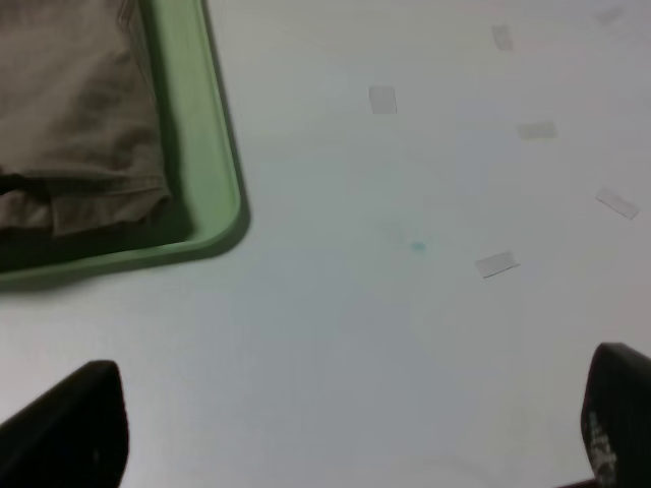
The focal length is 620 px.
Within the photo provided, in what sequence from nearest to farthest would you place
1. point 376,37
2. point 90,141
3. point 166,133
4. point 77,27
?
point 90,141 → point 77,27 → point 166,133 → point 376,37

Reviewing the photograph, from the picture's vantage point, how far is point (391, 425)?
352mm

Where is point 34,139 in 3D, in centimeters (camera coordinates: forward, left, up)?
(32.9, 15.3, 5.3)

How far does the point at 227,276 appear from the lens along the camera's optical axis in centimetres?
39.7

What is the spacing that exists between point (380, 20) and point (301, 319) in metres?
0.287

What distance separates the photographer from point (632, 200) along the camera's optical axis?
445mm

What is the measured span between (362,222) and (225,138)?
0.384ft

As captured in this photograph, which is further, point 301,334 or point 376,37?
point 376,37

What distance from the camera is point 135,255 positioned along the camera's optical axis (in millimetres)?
395

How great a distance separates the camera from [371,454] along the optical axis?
343 mm

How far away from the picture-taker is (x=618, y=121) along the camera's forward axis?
0.486 m

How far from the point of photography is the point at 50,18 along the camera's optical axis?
1.289ft

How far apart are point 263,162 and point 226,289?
0.105 metres

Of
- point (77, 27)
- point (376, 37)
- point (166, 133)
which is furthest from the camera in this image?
point (376, 37)

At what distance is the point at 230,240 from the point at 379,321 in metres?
0.113

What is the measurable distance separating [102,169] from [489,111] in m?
0.295

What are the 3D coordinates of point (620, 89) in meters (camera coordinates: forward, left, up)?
(0.504, -0.239, 0.122)

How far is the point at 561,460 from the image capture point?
347mm

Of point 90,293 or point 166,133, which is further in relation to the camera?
point 166,133

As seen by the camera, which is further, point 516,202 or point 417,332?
point 516,202

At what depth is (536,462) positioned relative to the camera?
0.345 metres

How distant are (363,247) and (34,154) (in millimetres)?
204

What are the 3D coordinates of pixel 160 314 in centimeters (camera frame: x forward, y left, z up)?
(38.0, 10.1, -4.5)
